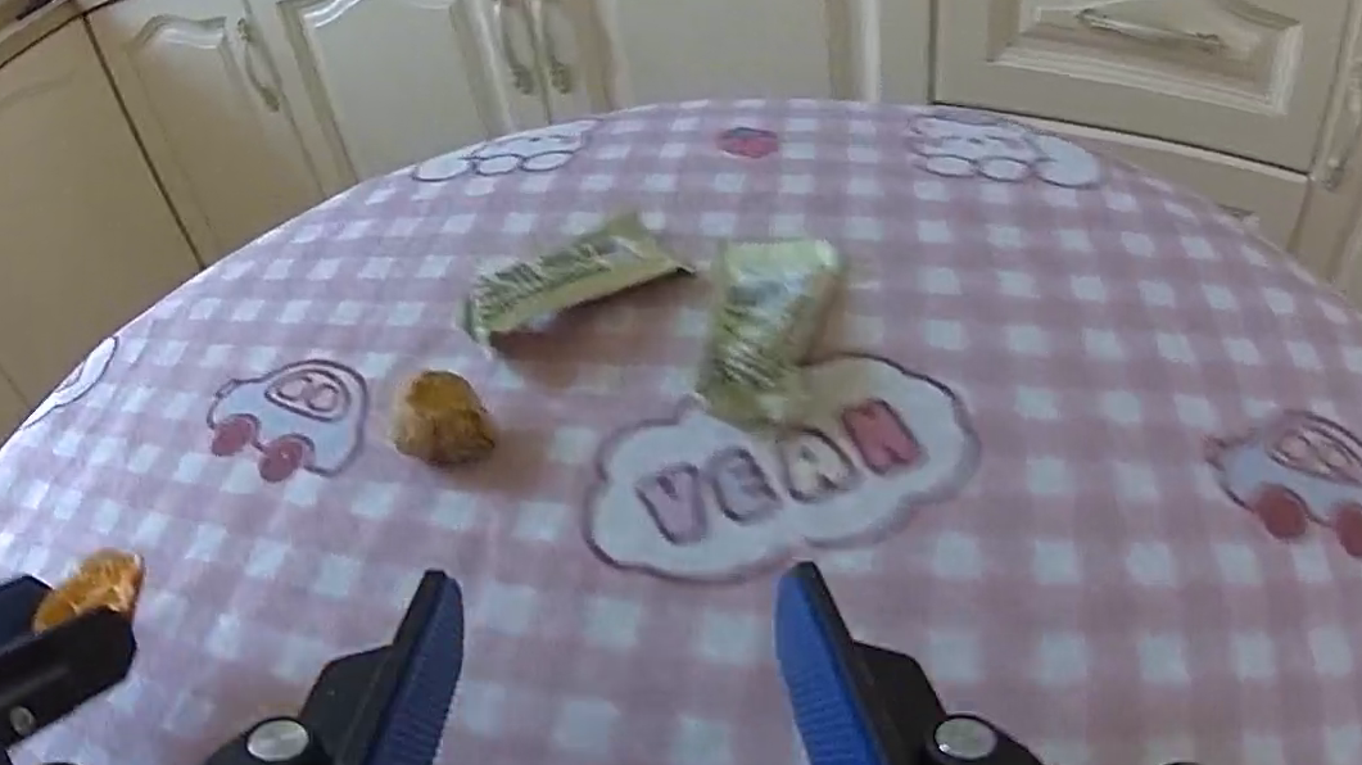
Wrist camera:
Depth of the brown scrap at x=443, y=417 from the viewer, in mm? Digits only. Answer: 198
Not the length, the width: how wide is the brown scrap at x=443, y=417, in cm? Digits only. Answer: 2.6
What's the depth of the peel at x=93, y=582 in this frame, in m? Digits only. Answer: 0.154
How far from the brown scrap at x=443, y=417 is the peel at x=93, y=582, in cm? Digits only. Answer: 9.9
